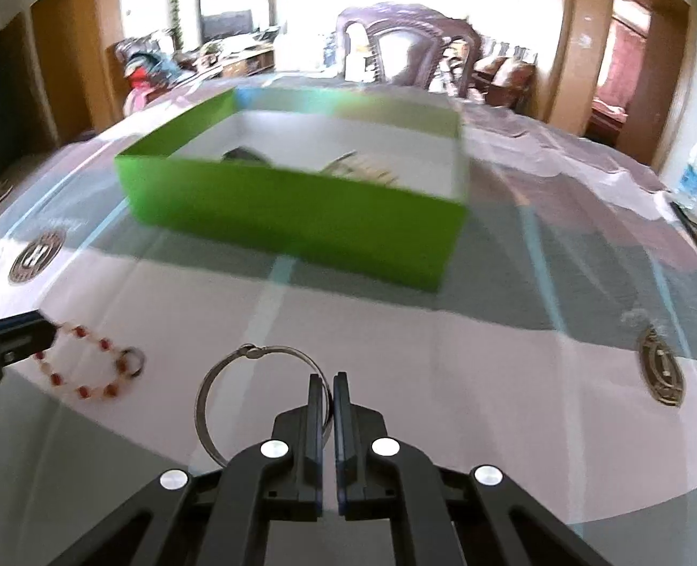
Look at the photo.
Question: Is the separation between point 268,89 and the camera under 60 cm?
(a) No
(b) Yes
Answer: b

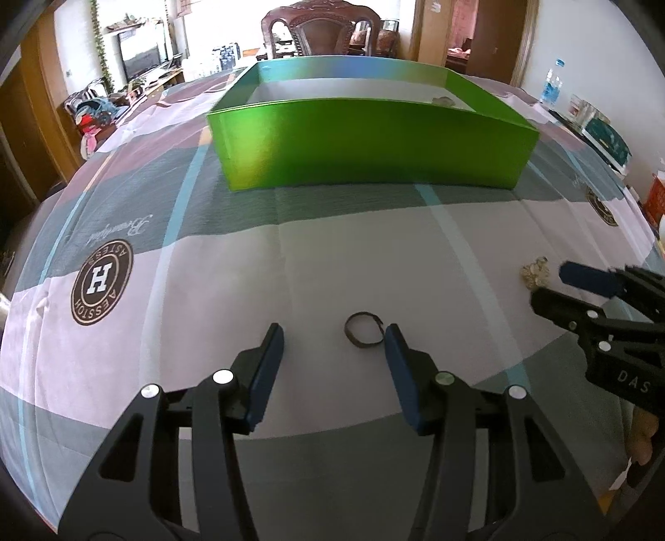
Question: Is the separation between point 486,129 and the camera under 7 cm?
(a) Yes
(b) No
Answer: b

